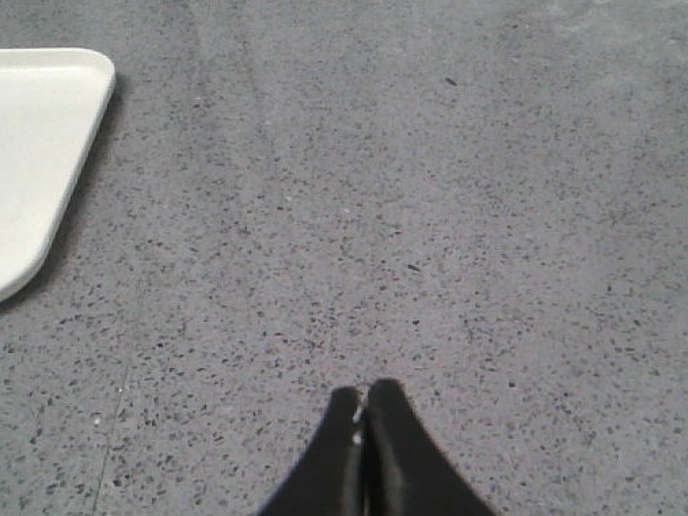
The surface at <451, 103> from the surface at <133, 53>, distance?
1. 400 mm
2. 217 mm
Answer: 2
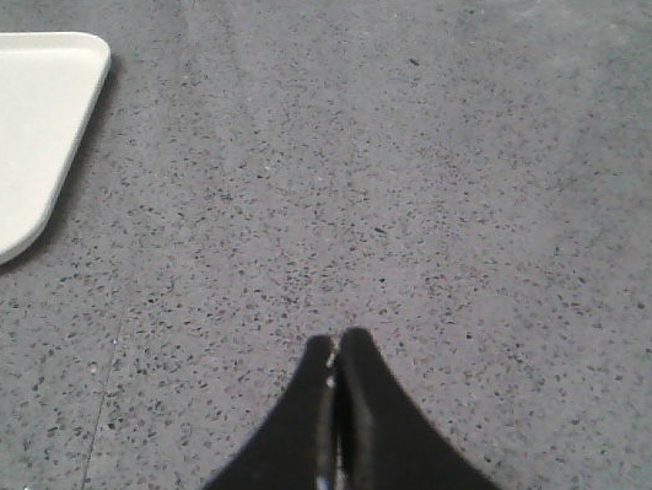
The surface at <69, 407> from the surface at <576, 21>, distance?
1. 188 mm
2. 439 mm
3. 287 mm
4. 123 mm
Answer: 2
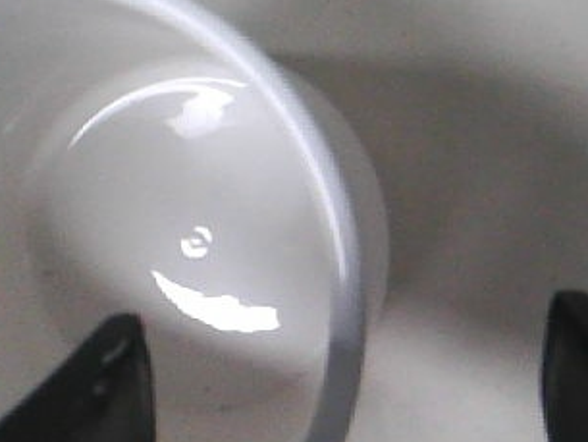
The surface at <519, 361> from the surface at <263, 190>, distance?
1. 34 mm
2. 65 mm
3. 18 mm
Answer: 2
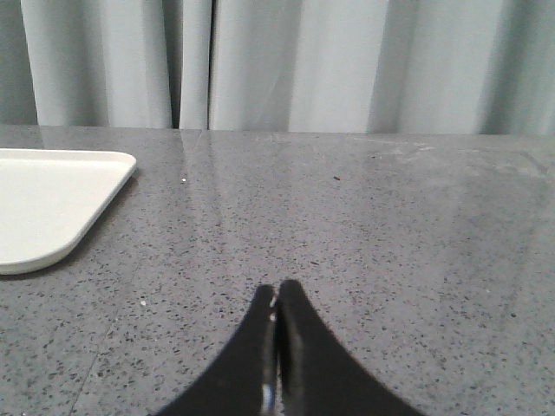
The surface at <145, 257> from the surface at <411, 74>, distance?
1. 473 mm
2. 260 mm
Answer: 1
